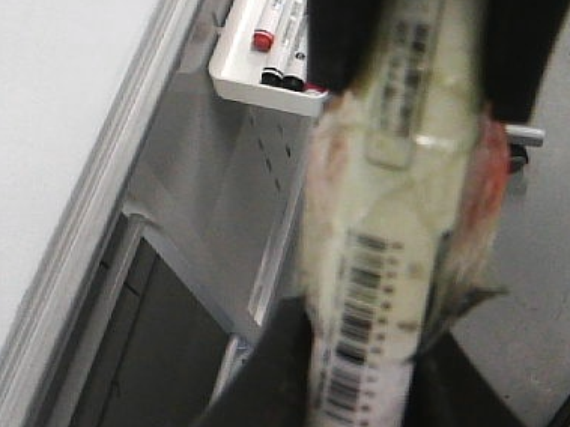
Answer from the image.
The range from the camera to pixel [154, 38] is 34.1cm.
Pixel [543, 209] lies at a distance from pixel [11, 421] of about 102.4cm.
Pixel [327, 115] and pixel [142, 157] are 25.4cm apart.
